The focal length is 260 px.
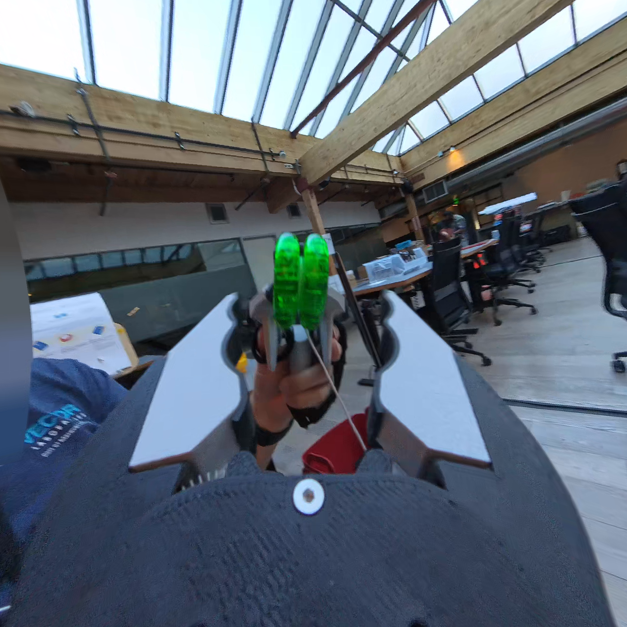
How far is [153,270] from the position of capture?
4.556 meters

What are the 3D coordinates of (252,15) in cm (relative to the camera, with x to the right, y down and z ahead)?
(-85.8, -420.0, 370.7)

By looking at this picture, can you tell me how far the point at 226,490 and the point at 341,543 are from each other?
23 millimetres

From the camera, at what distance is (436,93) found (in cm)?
348.5

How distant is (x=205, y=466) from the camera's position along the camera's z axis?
0.064 m

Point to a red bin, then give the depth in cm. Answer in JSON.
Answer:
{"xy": [336, 447], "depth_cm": 130.0}

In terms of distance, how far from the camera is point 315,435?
1781 mm

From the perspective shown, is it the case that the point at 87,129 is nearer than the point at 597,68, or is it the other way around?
the point at 87,129

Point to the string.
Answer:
[339,397]

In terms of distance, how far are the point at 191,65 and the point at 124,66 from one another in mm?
873

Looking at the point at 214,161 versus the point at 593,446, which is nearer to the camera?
the point at 593,446

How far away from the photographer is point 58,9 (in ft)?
8.940

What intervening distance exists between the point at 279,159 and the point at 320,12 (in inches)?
85.63

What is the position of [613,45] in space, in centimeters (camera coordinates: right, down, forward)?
(542.9, -486.1, 476.7)

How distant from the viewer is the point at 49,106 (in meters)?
2.853

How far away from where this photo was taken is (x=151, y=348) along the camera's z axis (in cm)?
434.1

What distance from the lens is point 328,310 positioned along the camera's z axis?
19.3cm

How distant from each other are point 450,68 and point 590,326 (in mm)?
3417
